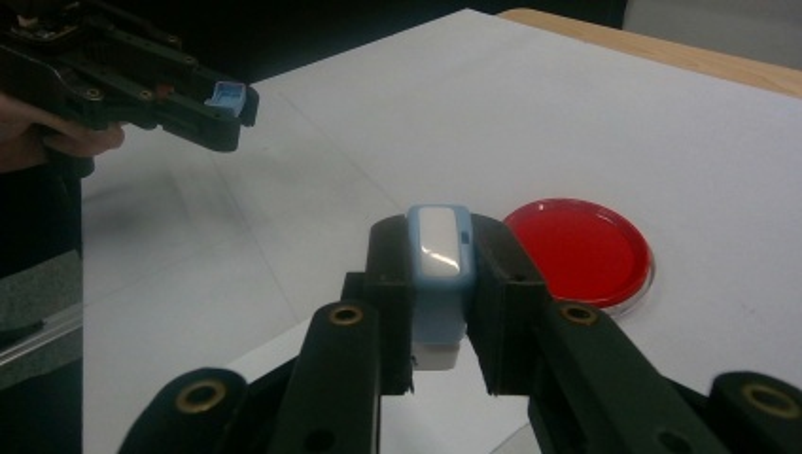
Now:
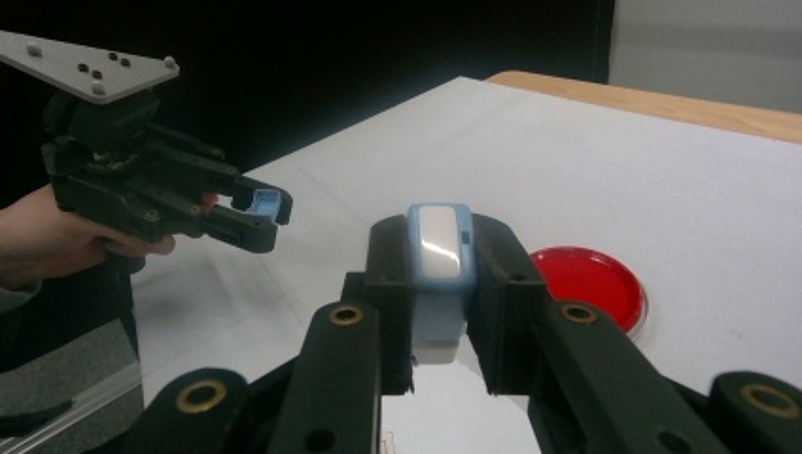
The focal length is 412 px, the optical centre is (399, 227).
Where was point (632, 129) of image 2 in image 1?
[652, 79]
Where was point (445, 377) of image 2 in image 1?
hidden
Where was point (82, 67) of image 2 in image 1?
out of view
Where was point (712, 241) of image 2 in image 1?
[729, 206]
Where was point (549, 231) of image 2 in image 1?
[551, 182]
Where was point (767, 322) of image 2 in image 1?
[782, 299]
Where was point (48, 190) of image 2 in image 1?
out of view
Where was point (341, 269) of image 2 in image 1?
[317, 204]
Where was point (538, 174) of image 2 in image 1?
[544, 119]
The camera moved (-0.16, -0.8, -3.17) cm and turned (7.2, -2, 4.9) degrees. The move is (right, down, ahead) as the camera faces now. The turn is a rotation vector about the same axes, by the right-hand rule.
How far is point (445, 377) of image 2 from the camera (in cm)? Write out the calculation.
Same point in image 1: hidden, so can't triangulate
Depth: about 23.0 cm
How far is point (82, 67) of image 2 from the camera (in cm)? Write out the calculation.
Same point in image 1: out of view, so can't triangulate
Depth: about 20.7 cm
